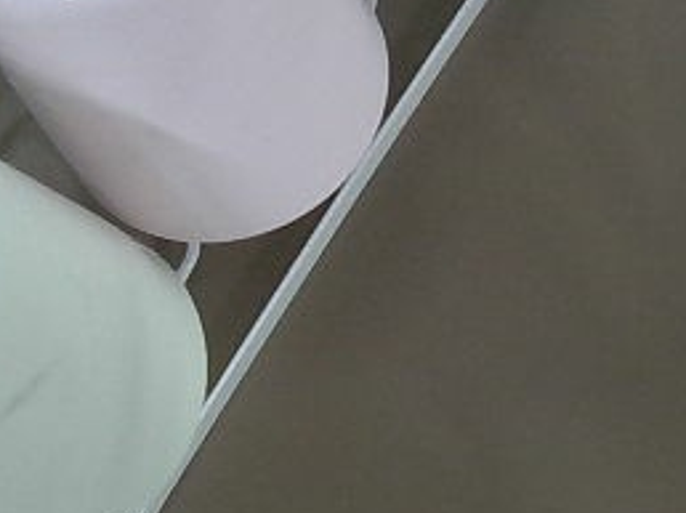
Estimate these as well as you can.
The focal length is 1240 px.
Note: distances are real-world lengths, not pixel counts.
As the crow flies, the spot at pixel [118, 410] to the spot at pixel [78, 477] is 1.4 centimeters.
The distance from the camera to the spot at pixel [368, 477] is 33.8 centimeters.
In the comparison between the spot at pixel [118, 410] and the spot at pixel [588, 91], the closer to the camera is the spot at pixel [118, 410].
The spot at pixel [541, 328] sits 34.3 centimeters from the camera.
